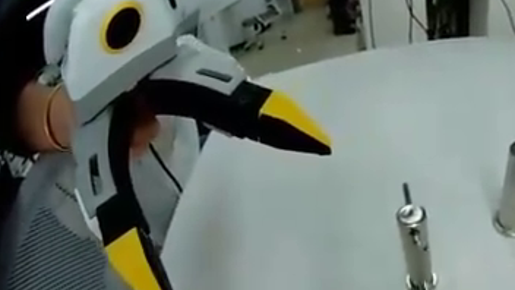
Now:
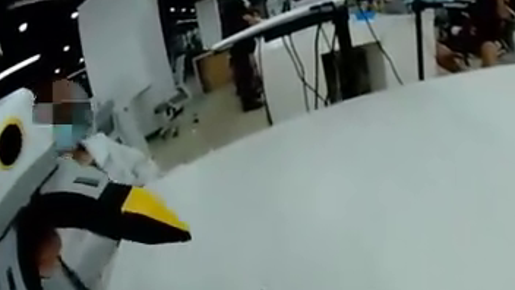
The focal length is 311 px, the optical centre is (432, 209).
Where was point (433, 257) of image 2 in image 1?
out of view
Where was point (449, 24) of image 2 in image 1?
out of view
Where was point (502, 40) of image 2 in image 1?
out of view
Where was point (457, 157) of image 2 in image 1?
out of view
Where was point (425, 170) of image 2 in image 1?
out of view
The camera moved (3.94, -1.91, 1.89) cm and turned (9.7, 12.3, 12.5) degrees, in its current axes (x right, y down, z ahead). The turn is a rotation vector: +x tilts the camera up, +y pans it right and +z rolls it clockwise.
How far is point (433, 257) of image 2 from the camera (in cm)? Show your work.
In image 1: out of view, so can't triangulate
Depth by eye ≈ 22.5 cm
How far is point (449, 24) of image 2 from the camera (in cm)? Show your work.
In image 1: out of view, so can't triangulate
Depth by eye ≈ 228.7 cm
